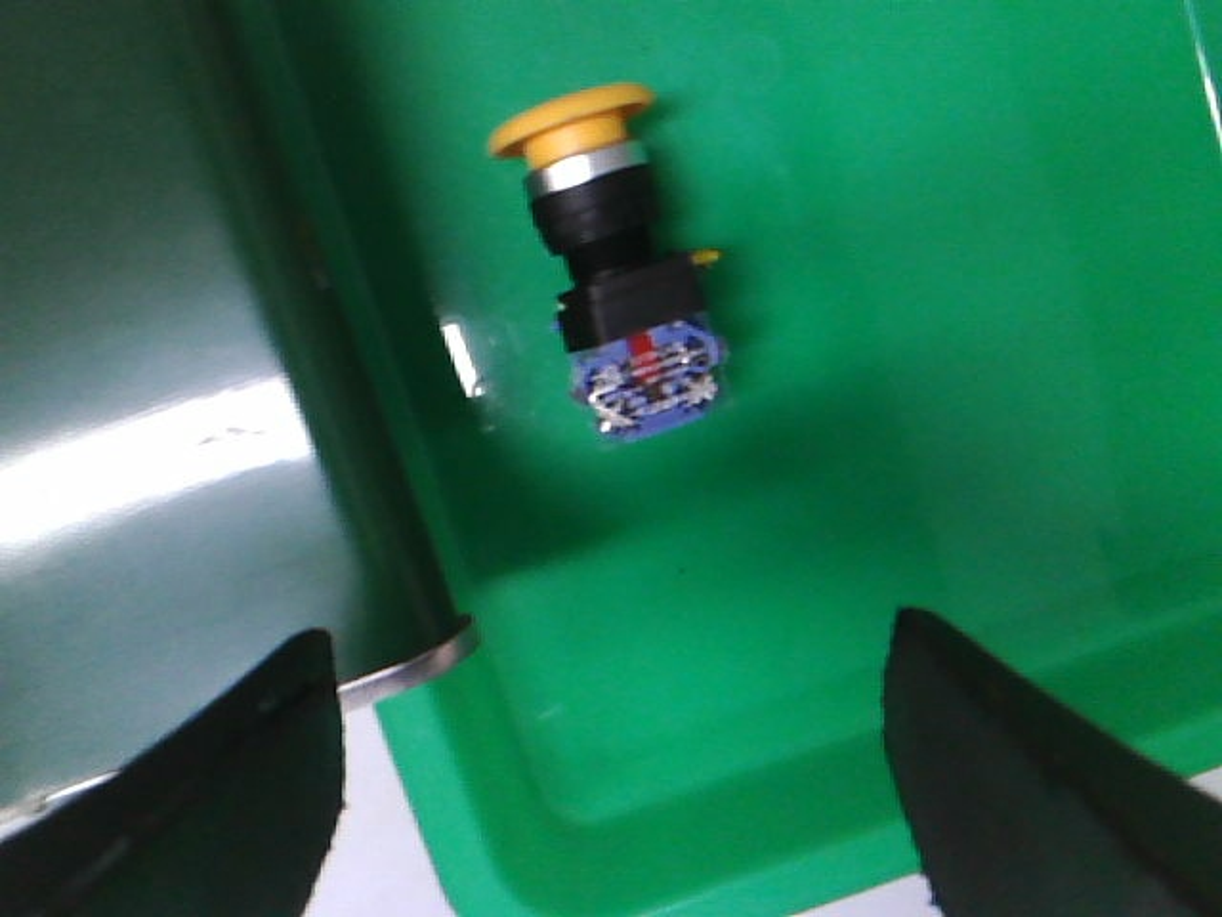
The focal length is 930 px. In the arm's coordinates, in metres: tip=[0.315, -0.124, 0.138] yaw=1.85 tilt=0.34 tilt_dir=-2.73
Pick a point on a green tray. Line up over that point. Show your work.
Green tray: pixel (957, 195)
Where the gripper would land: (642, 549)
Error right in the picture ≈ 0.084 m
Error up in the picture ≈ 0.088 m
Picture right, in the arm's axes = (cos(yaw), sin(yaw)) = (cos(1.85), sin(1.85)) = (-0.276, 0.961)
Picture up, in the arm's axes = (-sin(yaw), cos(yaw)) = (-0.961, -0.276)
Move = error right × picture right + error up × picture up = 0.084 × (-0.276, 0.961) + 0.088 × (-0.961, -0.276) = (-0.108, 0.056) m
Goal = tip + move = (0.315, -0.124) + (-0.108, 0.056) = (0.207, -0.068) m
Distance to move = √((-0.108)² + 0.056²) = 0.122 m
Lined up already (within 0.02 m)? 0.122 ≥ 0.02, so no
